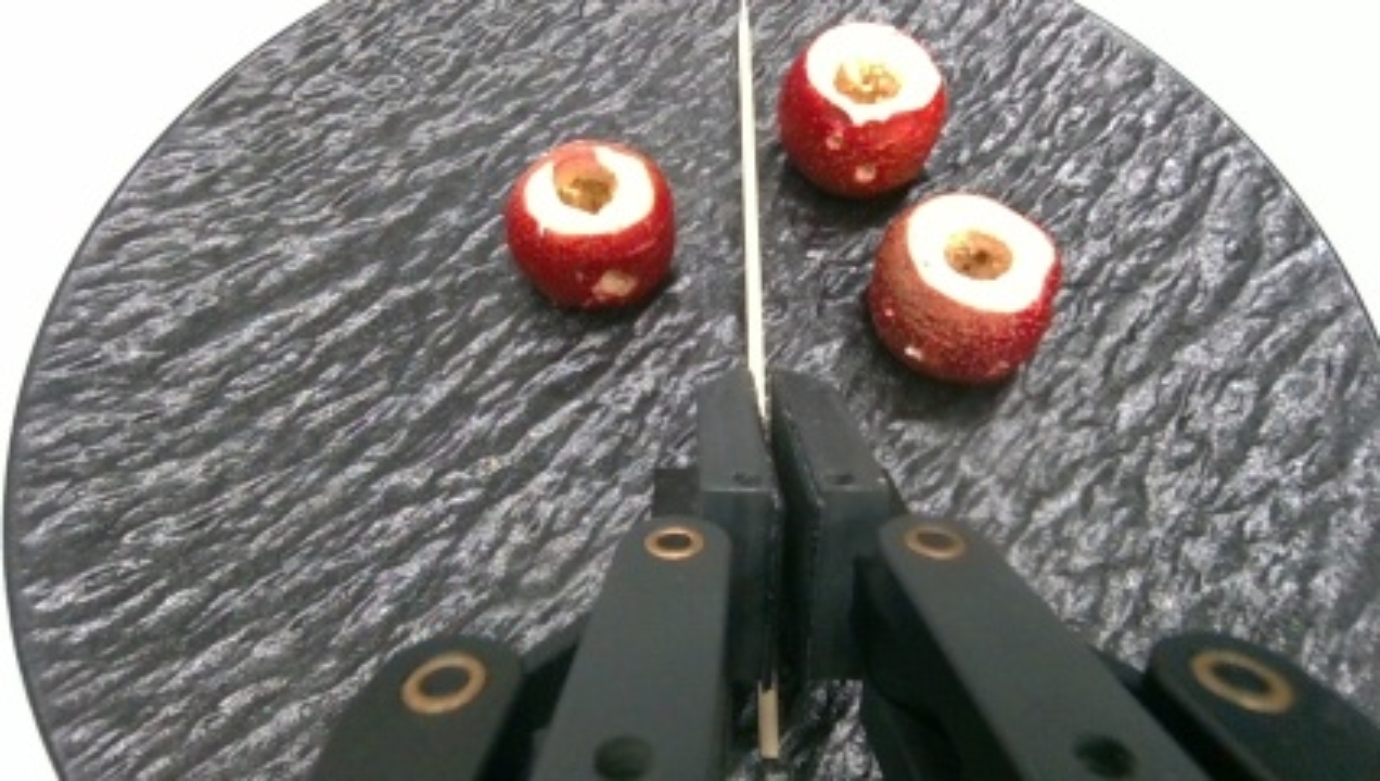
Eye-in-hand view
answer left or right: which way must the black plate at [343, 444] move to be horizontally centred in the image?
right
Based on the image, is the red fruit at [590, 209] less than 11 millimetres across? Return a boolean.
False
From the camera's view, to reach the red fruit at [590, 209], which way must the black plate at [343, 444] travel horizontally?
right
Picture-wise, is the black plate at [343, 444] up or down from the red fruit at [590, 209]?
down
